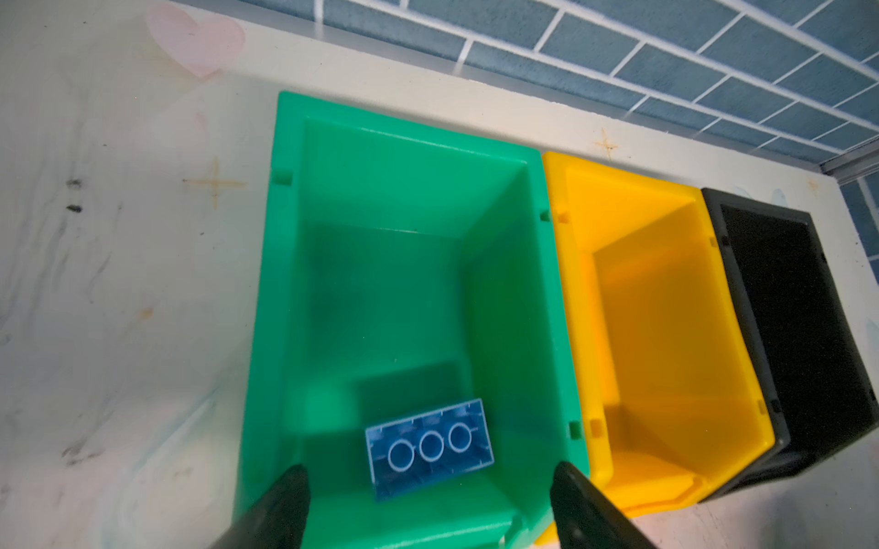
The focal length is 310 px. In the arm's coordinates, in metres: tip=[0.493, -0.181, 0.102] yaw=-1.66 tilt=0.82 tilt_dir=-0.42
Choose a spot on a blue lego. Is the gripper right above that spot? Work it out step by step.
Blue lego: at (431, 447)
Where the gripper would land: (383, 449)
Gap right in the image ≈ 0.024 m
Gap up in the image ≈ -0.001 m
Image right, in the arm's axes = (cos(yaw), sin(yaw)) = (cos(-1.66), sin(-1.66)) = (-0.089, -0.996)
Image up, in the arm's axes = (-sin(yaw), cos(yaw)) = (0.996, -0.089)
Move = gap right × image right + gap up × image up = 0.024 × (-0.089, -0.996) + (-0.001) × (0.996, -0.089) = (-0.003, -0.024) m
Goal = tip + move = (0.493, -0.181) + (-0.003, -0.024) = (0.490, -0.205) m
Distance to move = √((-0.003)² + (-0.024)²) = 0.024 m
Lined up (within 0.02 m)? 0.024 ≥ 0.02, so no
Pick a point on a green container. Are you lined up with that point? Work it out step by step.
Green container: at (410, 309)
Where the gripper would land: (383, 449)
Gap right in the image ≈ 0.017 m
Gap up in the image ≈ 0.070 m
Image right, in the arm's axes = (cos(yaw), sin(yaw)) = (cos(-1.66), sin(-1.66)) = (-0.089, -0.996)
Image up, in the arm's axes = (-sin(yaw), cos(yaw)) = (0.996, -0.089)
Move = gap right × image right + gap up × image up = 0.017 × (-0.089, -0.996) + 0.070 × (0.996, -0.089) = (0.068, -0.023) m
Goal = tip + move = (0.493, -0.181) + (0.068, -0.023) = (0.561, -0.204) m
Distance to move = √(0.068² + (-0.023)²) = 0.072 m
Lined up (within 0.02 m)? 0.072 ≥ 0.02, so no
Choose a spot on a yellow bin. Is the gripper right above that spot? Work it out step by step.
Yellow bin: at (675, 418)
Where the gripper would land: (383, 449)
Gap right in the image ≈ 0.183 m
Gap up in the image ≈ 0.009 m
Image right, in the arm's axes = (cos(yaw), sin(yaw)) = (cos(-1.66), sin(-1.66)) = (-0.089, -0.996)
Image up, in the arm's axes = (-sin(yaw), cos(yaw)) = (0.996, -0.089)
Move = gap right × image right + gap up × image up = 0.183 × (-0.089, -0.996) + 0.009 × (0.996, -0.089) = (-0.007, -0.183) m
Goal = tip + move = (0.493, -0.181) + (-0.007, -0.183) = (0.486, -0.364) m
Distance to move = √((-0.007)² + (-0.183)²) = 0.183 m
Lined up (within 0.02 m)? 0.183 ≥ 0.02, so no
